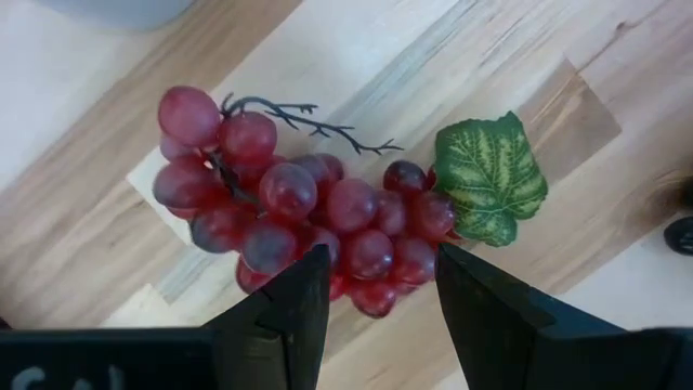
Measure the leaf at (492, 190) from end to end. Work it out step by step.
True size ≈ 5.3 cm
Edge pixels: (463, 121), (513, 240)
Size in the image = sqrt((513 - 463)^2 + (240 - 121)^2) = 129 px
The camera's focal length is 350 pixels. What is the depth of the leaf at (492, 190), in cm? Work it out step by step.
Distance = focal length * true size / size in the image = 350 * 5.3 / 129 = 14.4 cm
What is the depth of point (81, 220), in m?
0.17
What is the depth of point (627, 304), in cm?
16.0
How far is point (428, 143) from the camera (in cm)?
15.4
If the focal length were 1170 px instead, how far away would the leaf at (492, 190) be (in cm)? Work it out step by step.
Distance = focal length * true size / size in the image = 1170 * 5.3 / 129 = 48.1 cm
